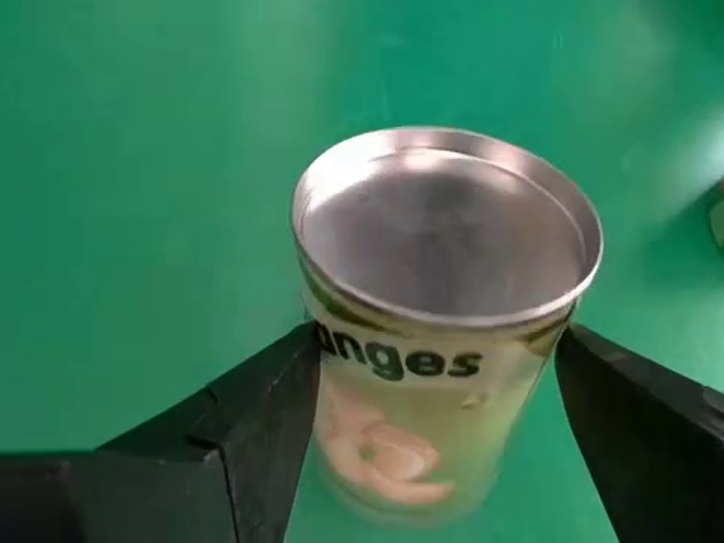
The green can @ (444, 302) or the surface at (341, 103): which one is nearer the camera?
Weighing the green can @ (444, 302) against the surface at (341, 103) for camera distance, the nearer is the green can @ (444, 302).
